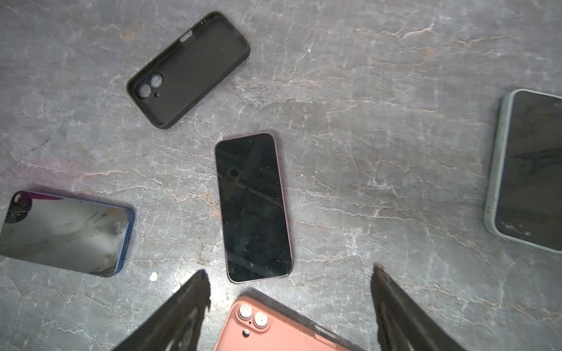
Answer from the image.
Suppose a robot must pull the empty black case near 188,69, not push it, so it lines up with the image centre. Which side of the empty black case near 188,69 should the gripper hold, left or right?

Right

If the camera turned away from the empty black case near 188,69 by mistake, from which edge of the view would the empty black case near 188,69 leave, right or left?

Left

